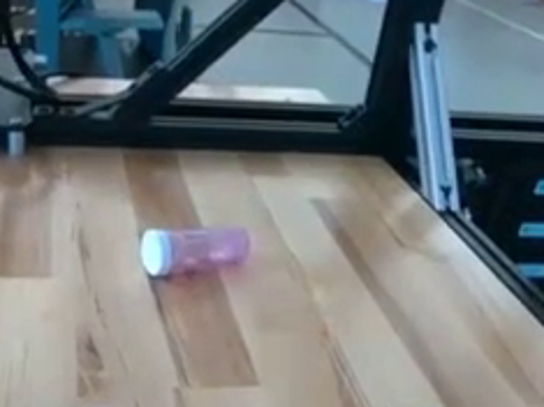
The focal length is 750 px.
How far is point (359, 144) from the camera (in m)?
0.64
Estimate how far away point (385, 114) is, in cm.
62.3
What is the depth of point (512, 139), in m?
0.65
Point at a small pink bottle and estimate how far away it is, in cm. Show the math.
Position in the image: (179, 250)
Endpoints: (142, 253), (248, 250)
Size in pixels = √((248 − 142)² + (253 − 250)²) = 106 px
Physical size ≈ 6.6 cm
Depth = focal length × physical size ÷ size in pixels = 750 × 6.6 ÷ 106 = 46.7 cm
